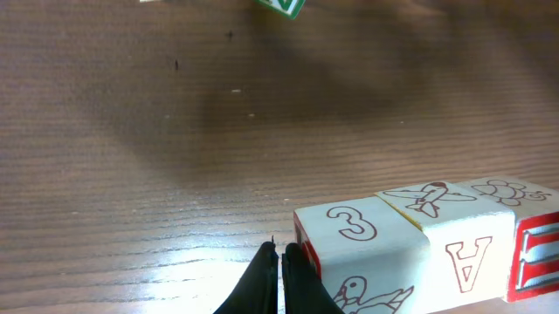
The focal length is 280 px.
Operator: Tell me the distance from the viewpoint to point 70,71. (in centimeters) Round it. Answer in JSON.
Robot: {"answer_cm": 16}
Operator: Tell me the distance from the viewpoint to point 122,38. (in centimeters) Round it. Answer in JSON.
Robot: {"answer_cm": 16}
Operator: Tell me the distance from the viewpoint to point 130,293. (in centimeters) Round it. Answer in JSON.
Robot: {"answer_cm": 16}
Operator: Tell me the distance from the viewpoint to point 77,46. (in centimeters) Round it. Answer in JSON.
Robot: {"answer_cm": 16}
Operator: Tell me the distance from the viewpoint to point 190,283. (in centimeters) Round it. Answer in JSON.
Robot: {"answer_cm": 17}
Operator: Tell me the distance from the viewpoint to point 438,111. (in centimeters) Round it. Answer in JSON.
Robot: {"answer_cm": 21}
